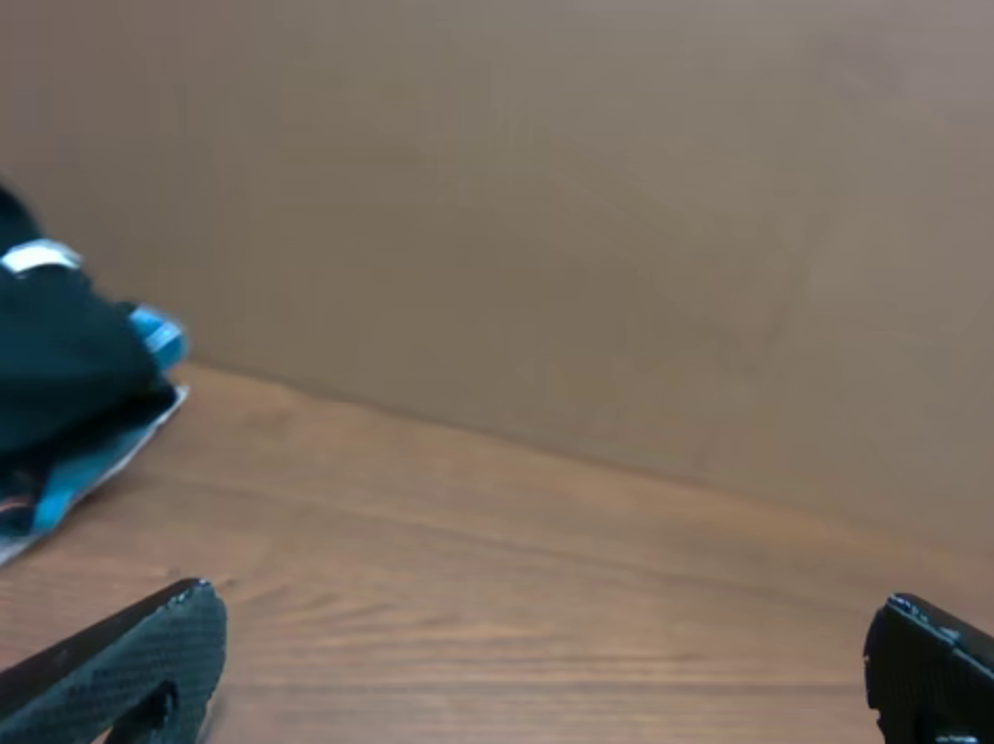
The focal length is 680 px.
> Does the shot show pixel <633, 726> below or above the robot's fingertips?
Below.
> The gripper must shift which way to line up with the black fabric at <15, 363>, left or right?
Left.
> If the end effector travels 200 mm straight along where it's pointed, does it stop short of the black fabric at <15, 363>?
Yes.
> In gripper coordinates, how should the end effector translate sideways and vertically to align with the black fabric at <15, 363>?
Left by 272 mm, then down by 72 mm.
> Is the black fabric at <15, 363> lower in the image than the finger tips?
No.
